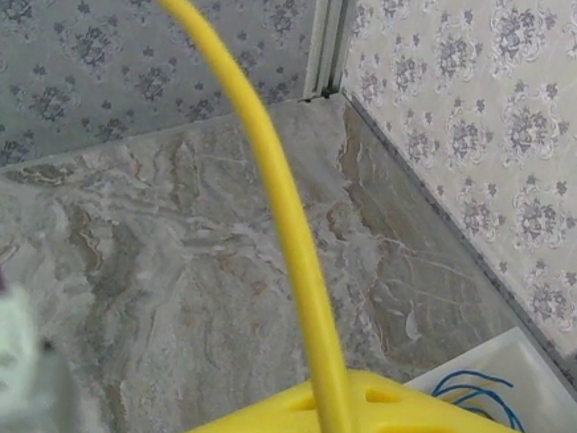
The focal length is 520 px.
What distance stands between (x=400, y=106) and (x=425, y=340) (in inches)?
11.26

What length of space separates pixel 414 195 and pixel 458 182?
0.062 meters

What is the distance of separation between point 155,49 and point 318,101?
21.8cm

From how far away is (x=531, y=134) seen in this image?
0.449 meters

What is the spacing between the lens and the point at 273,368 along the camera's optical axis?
1.540ft

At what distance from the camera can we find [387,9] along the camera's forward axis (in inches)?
23.25

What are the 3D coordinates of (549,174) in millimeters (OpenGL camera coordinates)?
(235, 38, -444)

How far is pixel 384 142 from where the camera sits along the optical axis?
2.174 ft

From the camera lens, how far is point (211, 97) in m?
0.704

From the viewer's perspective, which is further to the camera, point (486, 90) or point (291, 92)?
point (291, 92)

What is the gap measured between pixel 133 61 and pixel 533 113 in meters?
0.444

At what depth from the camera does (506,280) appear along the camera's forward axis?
540mm

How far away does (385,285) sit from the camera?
530 mm

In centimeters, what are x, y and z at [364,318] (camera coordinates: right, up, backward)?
(7.5, -10.0, -50.6)

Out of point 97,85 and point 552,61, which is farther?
point 97,85

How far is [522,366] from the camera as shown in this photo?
0.410 meters

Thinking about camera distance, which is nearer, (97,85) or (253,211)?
(253,211)
